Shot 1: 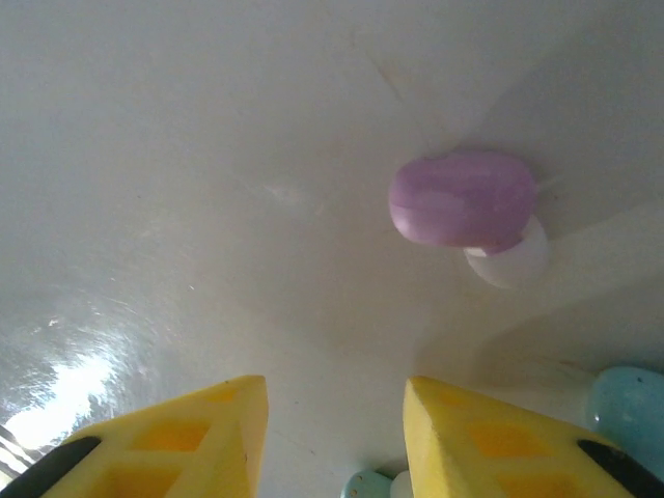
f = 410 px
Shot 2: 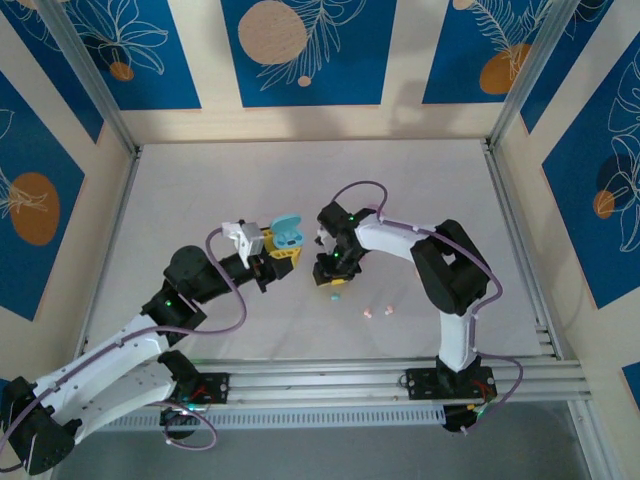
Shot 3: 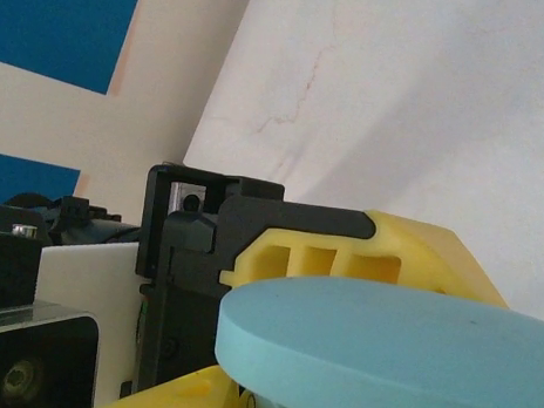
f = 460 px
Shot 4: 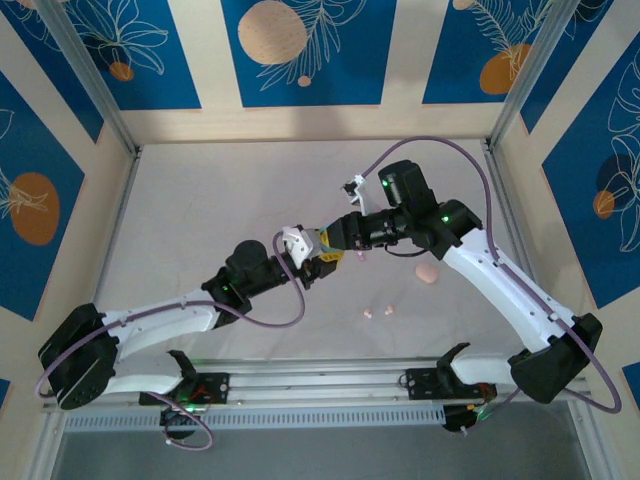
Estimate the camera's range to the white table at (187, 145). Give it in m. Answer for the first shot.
About 0.089 m
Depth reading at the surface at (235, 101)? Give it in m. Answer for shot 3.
About 0.647 m
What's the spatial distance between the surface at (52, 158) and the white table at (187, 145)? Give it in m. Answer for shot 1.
About 0.049 m
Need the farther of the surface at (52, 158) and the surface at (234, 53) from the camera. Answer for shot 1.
The surface at (52, 158)
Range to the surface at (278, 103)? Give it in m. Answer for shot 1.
About 0.076 m
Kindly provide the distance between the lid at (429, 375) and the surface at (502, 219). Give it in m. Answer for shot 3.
About 0.333 m
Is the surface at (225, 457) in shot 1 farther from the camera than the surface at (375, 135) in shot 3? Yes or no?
No
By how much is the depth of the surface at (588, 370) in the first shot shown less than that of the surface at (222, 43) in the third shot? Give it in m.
0.653 m
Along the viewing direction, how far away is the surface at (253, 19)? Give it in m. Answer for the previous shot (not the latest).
About 0.646 m
